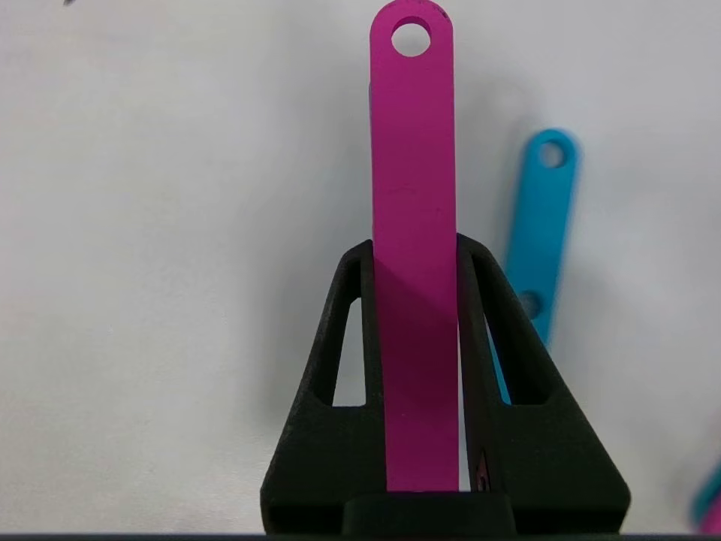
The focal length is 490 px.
I'm trying to figure out if the spot at x=665, y=146 or the pink bar at x=412, y=225 is closer to the camera. Which?
The pink bar at x=412, y=225.
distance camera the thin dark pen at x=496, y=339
No thin dark pen in view.
Determine the distance from the spot at x=653, y=232 to the spot at x=239, y=101.
Around 15.5 cm.
Camera distance of the spot at x=140, y=350?
Around 16.1 cm.
